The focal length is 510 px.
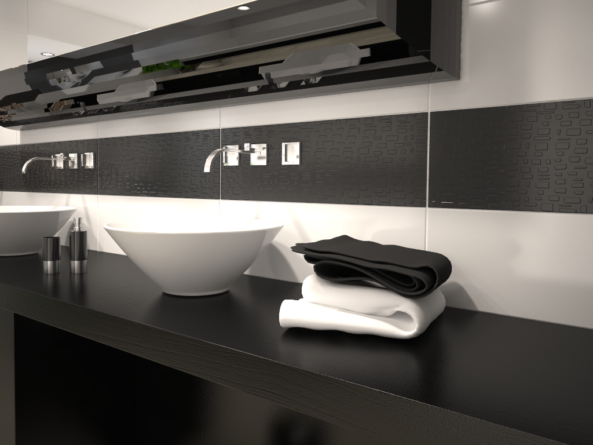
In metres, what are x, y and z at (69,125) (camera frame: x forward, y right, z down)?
(2.68, -1.19, -0.42)

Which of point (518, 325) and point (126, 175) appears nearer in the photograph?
point (518, 325)

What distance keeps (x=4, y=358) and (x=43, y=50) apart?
1.35 meters

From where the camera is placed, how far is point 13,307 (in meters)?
1.68

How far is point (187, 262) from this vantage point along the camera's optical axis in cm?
144

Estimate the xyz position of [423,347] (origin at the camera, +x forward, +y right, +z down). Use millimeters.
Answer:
(1094, 270, 302)

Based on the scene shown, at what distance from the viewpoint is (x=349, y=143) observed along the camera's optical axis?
1651mm

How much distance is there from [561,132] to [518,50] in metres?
0.24

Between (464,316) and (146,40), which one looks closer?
(464,316)

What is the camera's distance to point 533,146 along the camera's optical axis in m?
1.32

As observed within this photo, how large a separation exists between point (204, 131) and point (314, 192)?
1.96ft

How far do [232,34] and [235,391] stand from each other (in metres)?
1.17

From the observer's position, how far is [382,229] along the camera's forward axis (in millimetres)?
1587

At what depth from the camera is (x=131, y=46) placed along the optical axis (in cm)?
192

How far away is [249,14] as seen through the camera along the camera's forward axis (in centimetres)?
156

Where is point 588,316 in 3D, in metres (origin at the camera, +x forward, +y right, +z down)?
(1.25, 0.71, 0.27)

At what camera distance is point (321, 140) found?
5.63ft

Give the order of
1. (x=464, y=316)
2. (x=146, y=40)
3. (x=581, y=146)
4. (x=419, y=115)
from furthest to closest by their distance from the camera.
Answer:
(x=146, y=40) → (x=419, y=115) → (x=464, y=316) → (x=581, y=146)

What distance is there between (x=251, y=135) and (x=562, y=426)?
1.41 meters

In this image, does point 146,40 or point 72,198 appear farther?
point 72,198

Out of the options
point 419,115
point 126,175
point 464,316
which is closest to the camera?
point 464,316

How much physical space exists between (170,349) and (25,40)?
191 cm

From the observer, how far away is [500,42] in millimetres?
1361
